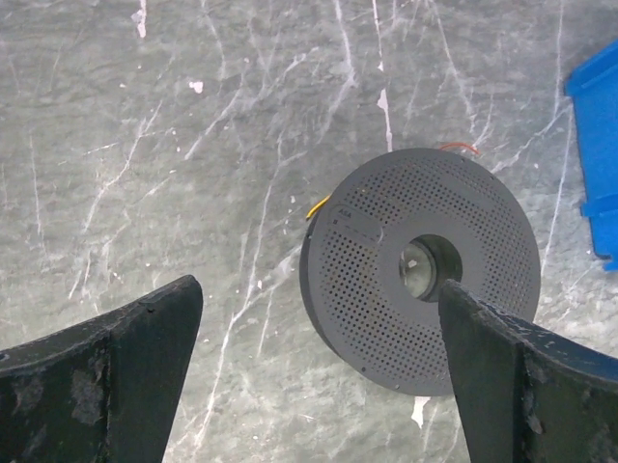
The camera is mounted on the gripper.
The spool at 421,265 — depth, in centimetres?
Around 39.7 centimeters.
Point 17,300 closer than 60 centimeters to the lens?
Yes.
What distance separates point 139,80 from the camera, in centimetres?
About 38.4 centimeters from the camera.
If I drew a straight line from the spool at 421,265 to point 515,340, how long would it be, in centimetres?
Straight line: 31.9 centimeters.
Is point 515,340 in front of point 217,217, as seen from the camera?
Yes.
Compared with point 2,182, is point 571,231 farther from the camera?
Yes.
